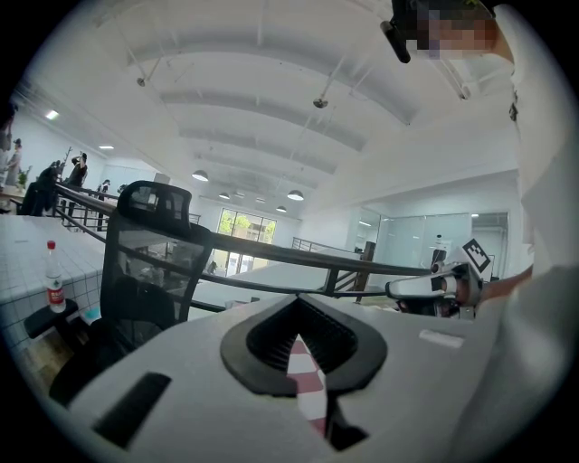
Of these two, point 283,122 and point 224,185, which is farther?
point 224,185

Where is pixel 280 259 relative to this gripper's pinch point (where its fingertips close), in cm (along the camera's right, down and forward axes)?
(-7.9, 9.9, 60.8)

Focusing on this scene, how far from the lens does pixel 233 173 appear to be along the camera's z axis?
5002 mm

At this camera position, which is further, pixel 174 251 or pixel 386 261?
pixel 386 261

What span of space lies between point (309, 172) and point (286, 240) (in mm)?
3107

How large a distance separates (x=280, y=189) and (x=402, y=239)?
498.2cm

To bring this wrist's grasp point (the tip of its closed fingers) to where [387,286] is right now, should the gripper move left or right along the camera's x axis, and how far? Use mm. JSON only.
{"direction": "right", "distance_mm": 129}

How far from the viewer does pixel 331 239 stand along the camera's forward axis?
14.523ft

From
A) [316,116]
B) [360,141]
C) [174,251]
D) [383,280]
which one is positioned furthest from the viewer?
[383,280]

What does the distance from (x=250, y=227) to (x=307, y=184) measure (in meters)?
3.11

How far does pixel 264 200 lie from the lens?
20.328ft

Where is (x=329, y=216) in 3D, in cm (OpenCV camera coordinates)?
(127.9, -49.2, 471.1)

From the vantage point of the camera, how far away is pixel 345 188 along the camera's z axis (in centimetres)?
388.4

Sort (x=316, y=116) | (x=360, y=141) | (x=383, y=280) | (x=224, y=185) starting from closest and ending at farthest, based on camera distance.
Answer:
(x=316, y=116), (x=360, y=141), (x=383, y=280), (x=224, y=185)

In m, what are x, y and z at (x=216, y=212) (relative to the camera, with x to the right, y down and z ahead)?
(-3.579, -0.822, 5.874)

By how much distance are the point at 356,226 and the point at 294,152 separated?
292.4cm

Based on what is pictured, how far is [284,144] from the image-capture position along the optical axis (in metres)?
3.72

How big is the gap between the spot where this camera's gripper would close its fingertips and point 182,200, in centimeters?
58.5

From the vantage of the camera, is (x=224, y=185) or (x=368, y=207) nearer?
(x=368, y=207)

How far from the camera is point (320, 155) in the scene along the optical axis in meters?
3.93

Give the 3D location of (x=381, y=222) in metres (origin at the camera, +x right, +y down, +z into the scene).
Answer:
(2.979, -0.290, 4.180)

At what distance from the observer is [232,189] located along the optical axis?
5.87 meters

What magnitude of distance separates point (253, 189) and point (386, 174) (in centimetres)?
523.8

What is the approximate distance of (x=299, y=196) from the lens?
4209 mm

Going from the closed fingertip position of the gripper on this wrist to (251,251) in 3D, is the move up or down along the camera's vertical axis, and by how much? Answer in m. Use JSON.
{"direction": "down", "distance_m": 0.056}

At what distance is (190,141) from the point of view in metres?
3.54

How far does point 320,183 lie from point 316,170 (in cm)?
80.1
